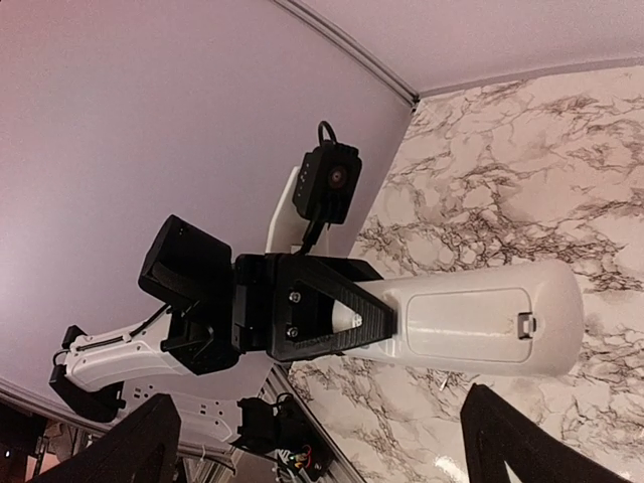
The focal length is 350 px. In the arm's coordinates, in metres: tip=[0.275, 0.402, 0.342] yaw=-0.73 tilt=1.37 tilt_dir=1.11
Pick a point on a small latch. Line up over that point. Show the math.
Small latch: at (526, 322)
Going straight down, the gripper lands at: (578, 430)
Error right in the image ≈ 0.051 m, after correcting for the viewing angle (in raw pixels, the point is left of the landing spot)
Error up in the image ≈ 0.022 m
Image right, in the arm's axes = (cos(yaw), sin(yaw)) = (cos(-0.73), sin(-0.73)) = (0.745, -0.667)
Image up, in the arm's axes = (-sin(yaw), cos(yaw)) = (0.667, 0.745)
Move = error right * image right + error up * image up = 0.051 * (0.745, -0.667) + 0.022 * (0.667, 0.745) = (0.053, -0.018) m
Target = tip + move = (0.275, 0.402) + (0.053, -0.018) = (0.328, 0.384) m
Distance to move = sqrt(0.053^2 + (-0.018)^2) = 0.056 m
Lined up before moving (within 0.02 m)? 0.056 >= 0.02, so no
